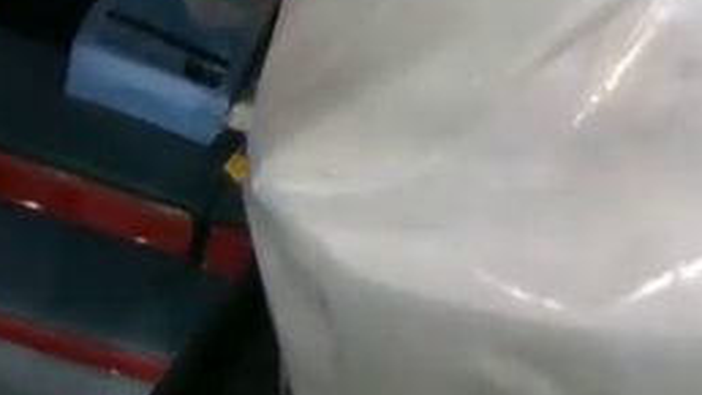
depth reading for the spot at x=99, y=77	750 mm
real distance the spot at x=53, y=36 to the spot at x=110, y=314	438 mm
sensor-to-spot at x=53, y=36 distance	783 mm
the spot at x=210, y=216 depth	759 mm
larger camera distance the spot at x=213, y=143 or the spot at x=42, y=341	The spot at x=42, y=341
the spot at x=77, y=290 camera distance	1130 mm
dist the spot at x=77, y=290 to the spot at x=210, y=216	433 mm
